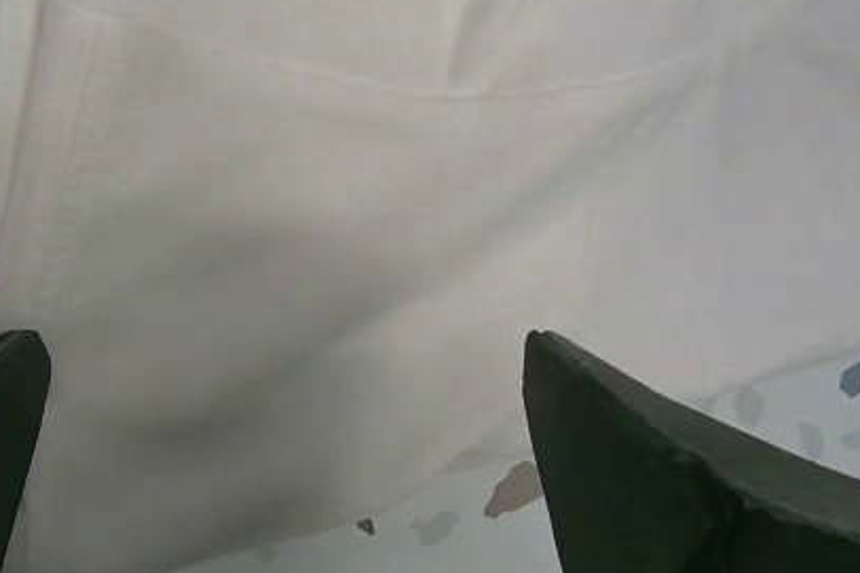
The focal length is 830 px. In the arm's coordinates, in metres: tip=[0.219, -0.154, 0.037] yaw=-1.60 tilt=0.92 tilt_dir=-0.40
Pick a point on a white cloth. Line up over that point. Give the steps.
White cloth: pixel (465, 28)
Spot straight below the gripper: (231, 330)
Gap right in the picture ≈ 0.059 m
Gap up in the picture ≈ 0.068 m
Picture right, in the arm's axes = (cos(yaw), sin(yaw)) = (cos(-1.60), sin(-1.60)) = (-0.029, -1.000)
Picture up, in the arm's axes = (-sin(yaw), cos(yaw)) = (1.000, -0.029)
Move = gap right * picture right + gap up * picture up = 0.059 * (-0.029, -1.000) + 0.068 * (1.000, -0.029) = (0.066, -0.061) m
Target = tip + move = (0.219, -0.154) + (0.066, -0.061) = (0.285, -0.215) m
Distance to move = sqrt(0.066^2 + (-0.061)^2) = 0.090 m
Already lined up (within 0.02 m)? 0.090 >= 0.02, so no
